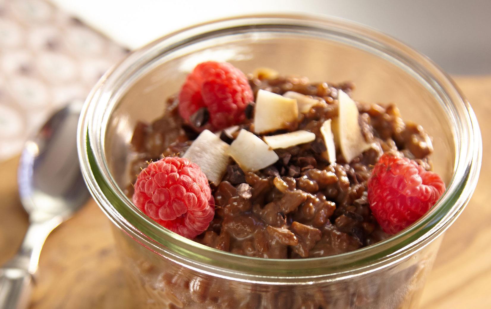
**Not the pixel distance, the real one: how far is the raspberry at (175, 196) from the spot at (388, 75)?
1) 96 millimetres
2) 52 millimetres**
1) 96 millimetres

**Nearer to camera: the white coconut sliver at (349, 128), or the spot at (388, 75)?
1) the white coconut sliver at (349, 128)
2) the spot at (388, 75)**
1) the white coconut sliver at (349, 128)

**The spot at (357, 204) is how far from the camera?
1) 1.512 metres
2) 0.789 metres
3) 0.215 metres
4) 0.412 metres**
3) 0.215 metres

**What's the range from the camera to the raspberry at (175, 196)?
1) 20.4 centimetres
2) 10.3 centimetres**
1) 20.4 centimetres

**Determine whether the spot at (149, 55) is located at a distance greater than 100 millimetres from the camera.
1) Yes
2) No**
1) Yes

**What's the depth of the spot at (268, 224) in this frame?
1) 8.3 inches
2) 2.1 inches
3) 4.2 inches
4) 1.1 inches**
1) 8.3 inches

